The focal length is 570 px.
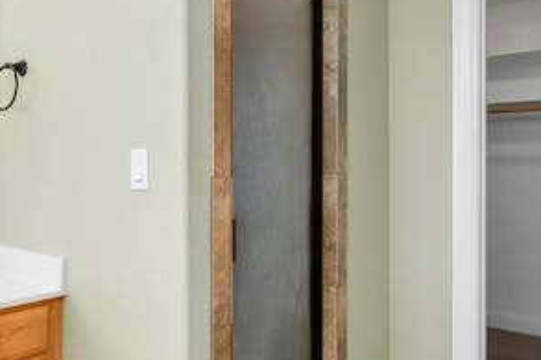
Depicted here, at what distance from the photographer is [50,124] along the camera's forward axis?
193cm

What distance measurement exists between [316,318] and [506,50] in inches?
116

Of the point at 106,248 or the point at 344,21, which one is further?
the point at 344,21

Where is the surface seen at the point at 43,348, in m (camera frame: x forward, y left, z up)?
(1.86, 0.77, -0.57)

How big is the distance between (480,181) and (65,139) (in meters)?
1.73

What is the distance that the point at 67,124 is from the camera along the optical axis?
1878 mm

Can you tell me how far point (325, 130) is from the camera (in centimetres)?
240

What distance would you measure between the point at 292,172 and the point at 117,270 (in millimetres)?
830

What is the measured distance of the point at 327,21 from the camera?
7.83 feet

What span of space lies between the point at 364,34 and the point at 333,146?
555 mm

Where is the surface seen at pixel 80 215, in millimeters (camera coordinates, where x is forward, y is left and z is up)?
(1854, 641, -119)

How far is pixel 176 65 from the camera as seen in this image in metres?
1.60

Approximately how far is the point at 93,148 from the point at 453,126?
156cm

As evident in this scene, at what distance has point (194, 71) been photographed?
1.62m

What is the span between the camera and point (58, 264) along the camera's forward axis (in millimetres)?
1900

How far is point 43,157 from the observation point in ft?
6.42

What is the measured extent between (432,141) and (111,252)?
5.08 ft

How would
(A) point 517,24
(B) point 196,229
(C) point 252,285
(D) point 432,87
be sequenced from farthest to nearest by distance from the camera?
(A) point 517,24 > (D) point 432,87 > (C) point 252,285 > (B) point 196,229

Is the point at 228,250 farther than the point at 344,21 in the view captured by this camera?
No

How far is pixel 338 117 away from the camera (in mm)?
2384

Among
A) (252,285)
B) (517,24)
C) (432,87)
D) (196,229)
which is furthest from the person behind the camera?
(517,24)

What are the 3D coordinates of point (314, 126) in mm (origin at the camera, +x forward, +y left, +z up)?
(2424, -168, 221)

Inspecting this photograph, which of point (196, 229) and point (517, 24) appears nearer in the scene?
point (196, 229)
